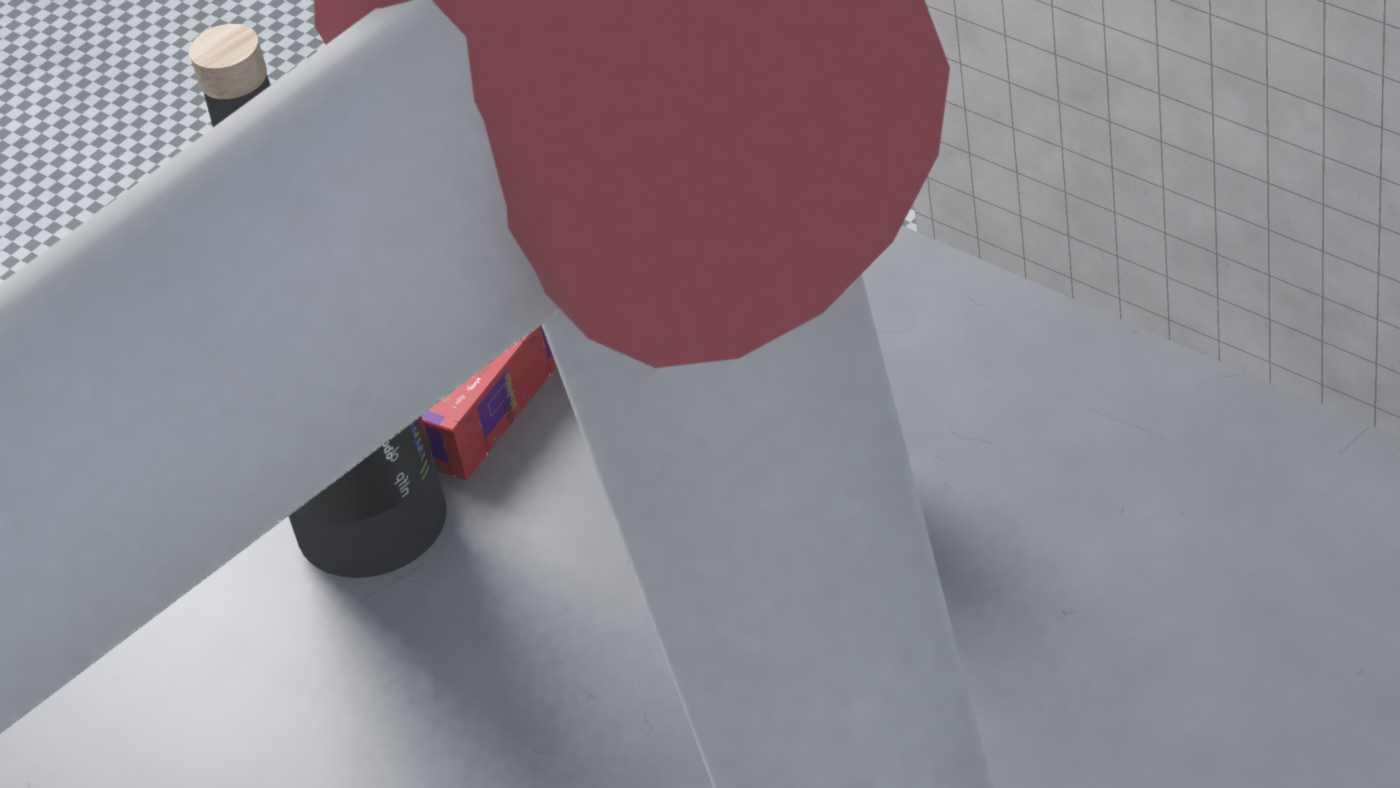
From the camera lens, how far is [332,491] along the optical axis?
146.4 centimetres

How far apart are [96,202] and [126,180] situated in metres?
0.037

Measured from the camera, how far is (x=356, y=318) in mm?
628

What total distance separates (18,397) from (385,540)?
876mm

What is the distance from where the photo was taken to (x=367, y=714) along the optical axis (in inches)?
56.88

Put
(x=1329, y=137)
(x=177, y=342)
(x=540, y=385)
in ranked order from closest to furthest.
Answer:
1. (x=177, y=342)
2. (x=540, y=385)
3. (x=1329, y=137)

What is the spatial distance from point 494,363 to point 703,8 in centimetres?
94.9

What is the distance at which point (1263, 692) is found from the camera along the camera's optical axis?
1.382 meters

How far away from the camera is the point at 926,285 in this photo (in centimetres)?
159.9

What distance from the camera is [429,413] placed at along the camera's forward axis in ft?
5.015

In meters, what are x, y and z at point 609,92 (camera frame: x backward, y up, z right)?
(-0.605, 0.059, -0.018)

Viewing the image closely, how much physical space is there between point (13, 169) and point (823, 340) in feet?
7.562

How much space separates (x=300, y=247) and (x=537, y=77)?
59mm

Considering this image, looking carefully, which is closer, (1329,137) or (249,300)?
(249,300)

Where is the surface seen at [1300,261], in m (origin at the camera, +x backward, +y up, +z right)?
(-1.987, 0.085, 0.386)

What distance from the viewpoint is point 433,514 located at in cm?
151.0

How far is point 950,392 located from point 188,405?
0.947 metres

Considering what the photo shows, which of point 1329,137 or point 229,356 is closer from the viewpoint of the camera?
point 229,356

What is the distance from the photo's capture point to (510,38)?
62.5 centimetres

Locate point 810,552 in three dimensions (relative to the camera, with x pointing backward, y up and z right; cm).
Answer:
(-74.7, -3.8, 2.7)

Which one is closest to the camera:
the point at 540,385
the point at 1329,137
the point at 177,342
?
the point at 177,342

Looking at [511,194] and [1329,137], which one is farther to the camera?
[1329,137]

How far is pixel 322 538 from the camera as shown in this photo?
1.492m
